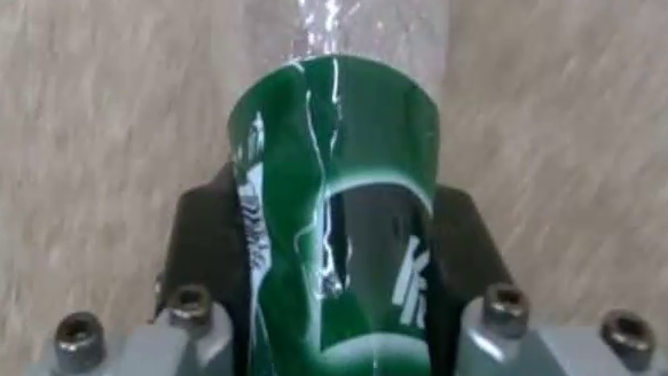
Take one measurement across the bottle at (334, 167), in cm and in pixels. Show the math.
Actual span ≈ 3.9 cm
Opposite edges: (234, 168), (436, 166)
Apparent span = √((436 − 234)² + (168 − 166)²) = 202 px
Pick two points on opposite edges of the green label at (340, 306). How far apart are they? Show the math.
Actual span ≈ 3.1 cm
Opposite edges: (251, 310), (428, 304)
Apparent span = √((428 − 251)² + (310 − 304)²) = 177 px
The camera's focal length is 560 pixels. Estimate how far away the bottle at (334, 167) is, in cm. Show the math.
Distance from the camera = focal length × actual span / apparent span = 560 × 3.9 / 202 = 10.8 cm
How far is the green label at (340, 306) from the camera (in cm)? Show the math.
Distance from the camera = focal length × actual span / apparent span = 560 × 3.1 / 177 = 9.8 cm
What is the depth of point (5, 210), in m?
0.170
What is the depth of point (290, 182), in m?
0.102
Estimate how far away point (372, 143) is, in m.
0.102
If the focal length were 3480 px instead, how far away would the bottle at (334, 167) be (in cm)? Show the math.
Distance from the camera = focal length × actual span / apparent span = 3480 × 3.9 / 202 = 67.2 cm
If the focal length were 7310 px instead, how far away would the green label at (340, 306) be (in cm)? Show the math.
Distance from the camera = focal length × actual span / apparent span = 7310 × 3.1 / 177 = 128.0 cm
